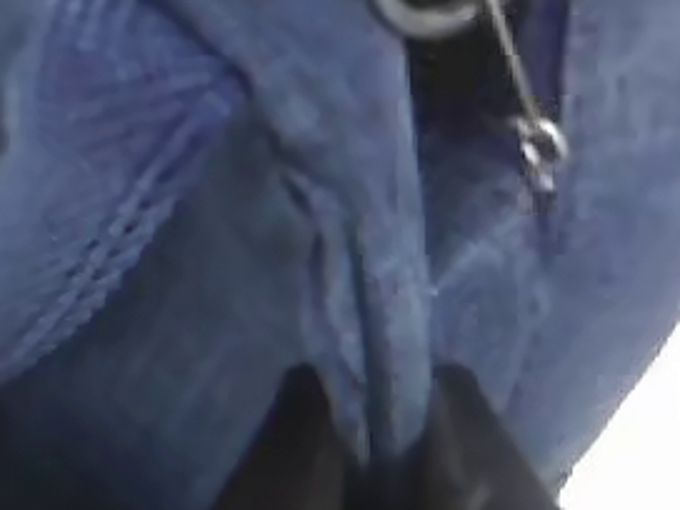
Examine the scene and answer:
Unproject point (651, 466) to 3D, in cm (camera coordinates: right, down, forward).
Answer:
(8.3, 5.6, 33.5)

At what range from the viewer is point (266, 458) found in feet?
0.332

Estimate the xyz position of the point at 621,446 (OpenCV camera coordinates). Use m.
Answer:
(0.075, 0.051, 0.336)

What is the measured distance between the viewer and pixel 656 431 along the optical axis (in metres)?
0.341

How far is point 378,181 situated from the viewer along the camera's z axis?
0.312ft

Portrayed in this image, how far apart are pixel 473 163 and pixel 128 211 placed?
1.23 inches

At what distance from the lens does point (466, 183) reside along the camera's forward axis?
0.111 metres

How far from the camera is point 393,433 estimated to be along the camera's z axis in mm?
102

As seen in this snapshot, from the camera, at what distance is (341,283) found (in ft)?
0.319

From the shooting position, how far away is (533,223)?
117 millimetres

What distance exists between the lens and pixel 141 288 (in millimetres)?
119

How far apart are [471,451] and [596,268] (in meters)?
0.032

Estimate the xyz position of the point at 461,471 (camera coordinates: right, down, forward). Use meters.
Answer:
(0.009, 0.016, 0.096)

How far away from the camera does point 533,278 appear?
0.393ft

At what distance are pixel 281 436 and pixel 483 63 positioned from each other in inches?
1.41
